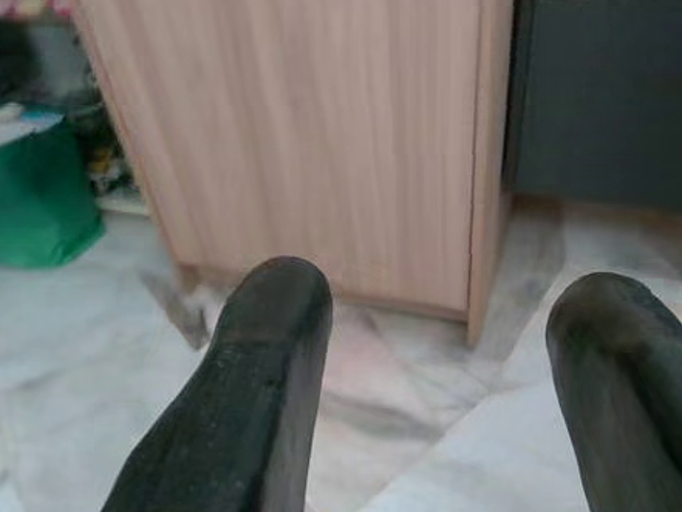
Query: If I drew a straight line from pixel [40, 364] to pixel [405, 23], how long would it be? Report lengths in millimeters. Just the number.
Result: 897
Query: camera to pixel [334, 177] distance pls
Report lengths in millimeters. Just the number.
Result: 946
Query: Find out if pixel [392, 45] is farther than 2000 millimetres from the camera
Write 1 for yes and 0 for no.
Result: 0
